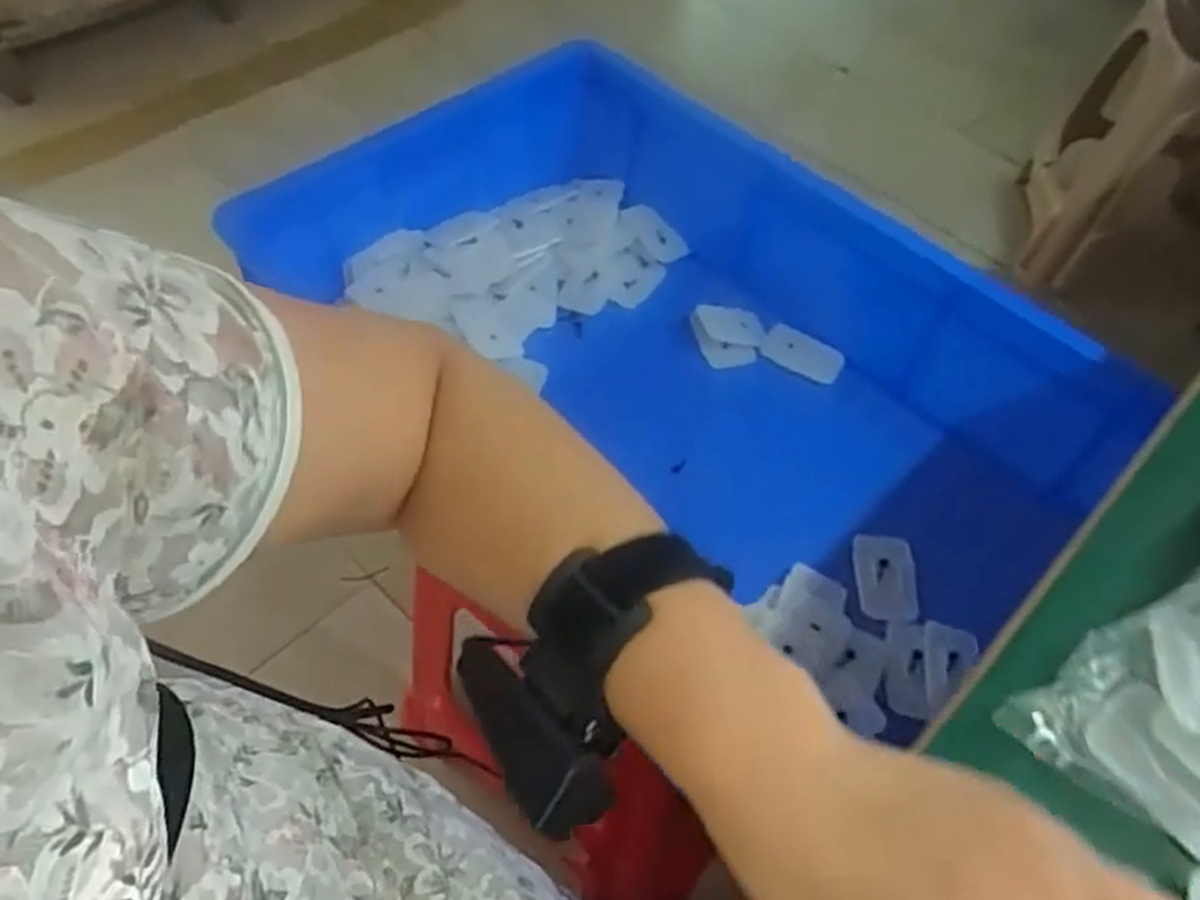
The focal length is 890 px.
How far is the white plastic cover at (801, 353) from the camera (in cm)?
79.0
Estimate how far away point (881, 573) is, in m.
0.672
